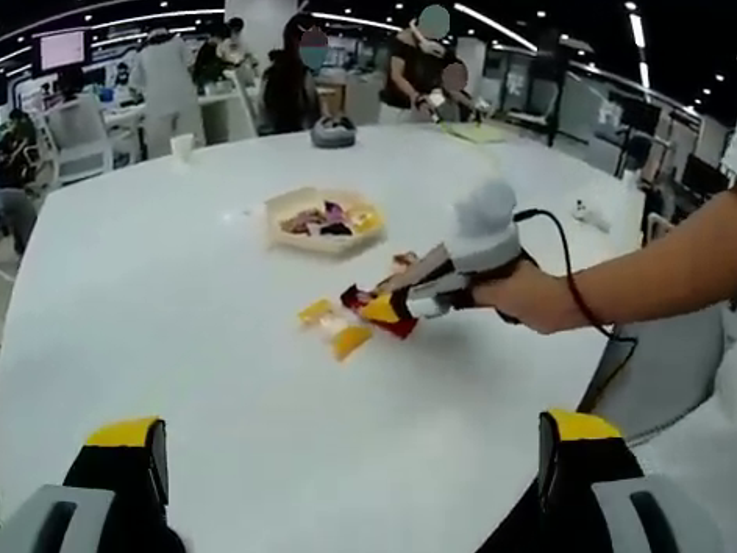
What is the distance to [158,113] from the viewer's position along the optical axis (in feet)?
5.64

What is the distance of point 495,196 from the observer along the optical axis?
254mm

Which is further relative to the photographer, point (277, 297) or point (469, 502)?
point (277, 297)

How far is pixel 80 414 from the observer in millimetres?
219

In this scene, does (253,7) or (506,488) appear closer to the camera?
(506,488)

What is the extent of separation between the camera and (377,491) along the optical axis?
23.1cm

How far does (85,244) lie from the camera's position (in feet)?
1.48

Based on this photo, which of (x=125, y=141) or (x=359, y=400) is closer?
(x=359, y=400)

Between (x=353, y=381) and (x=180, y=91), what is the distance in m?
2.33

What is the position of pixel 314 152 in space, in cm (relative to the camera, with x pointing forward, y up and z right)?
(95.6, 38.0, -16.2)

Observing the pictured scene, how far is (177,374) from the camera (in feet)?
0.96

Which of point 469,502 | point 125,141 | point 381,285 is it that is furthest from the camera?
point 125,141

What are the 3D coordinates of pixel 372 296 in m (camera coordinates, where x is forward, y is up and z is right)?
(0.395, -0.023, 0.005)

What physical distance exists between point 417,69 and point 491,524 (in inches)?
70.11

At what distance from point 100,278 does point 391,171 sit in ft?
2.39

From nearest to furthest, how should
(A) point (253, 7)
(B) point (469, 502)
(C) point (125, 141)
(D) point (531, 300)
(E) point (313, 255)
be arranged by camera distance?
(B) point (469, 502)
(D) point (531, 300)
(E) point (313, 255)
(C) point (125, 141)
(A) point (253, 7)

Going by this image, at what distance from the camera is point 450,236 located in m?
0.29

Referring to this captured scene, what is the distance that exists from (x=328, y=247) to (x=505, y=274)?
0.899ft

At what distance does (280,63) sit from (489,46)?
197.92 inches

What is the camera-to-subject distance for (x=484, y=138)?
57.32 inches

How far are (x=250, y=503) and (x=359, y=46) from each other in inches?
239.93

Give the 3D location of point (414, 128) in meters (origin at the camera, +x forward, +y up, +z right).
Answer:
(1.424, 0.682, 0.222)

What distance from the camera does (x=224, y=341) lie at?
0.34 meters
